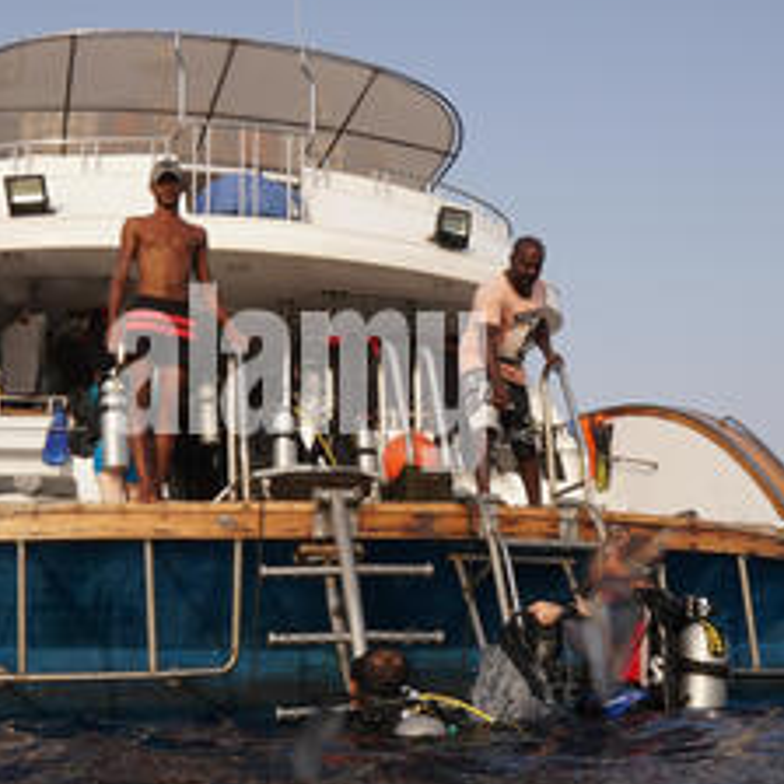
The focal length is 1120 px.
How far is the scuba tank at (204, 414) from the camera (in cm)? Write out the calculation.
Edge pixels: (201, 384), (206, 444)
Actual size ≈ 35.1 cm
Size in the image = √((206 - 201)² + (444 - 384)²) = 60 px
Depth = focal length × actual size / size in the image = 1120 × 35.1 / 60 = 655.2 cm
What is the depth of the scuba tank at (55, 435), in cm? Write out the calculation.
Edge pixels: (56, 407), (56, 466)
Actual size ≈ 39.0 cm
Size in the image = 466 - 407 = 59 px
Depth = focal length × actual size / size in the image = 1120 × 39.0 / 59 = 740.3 cm
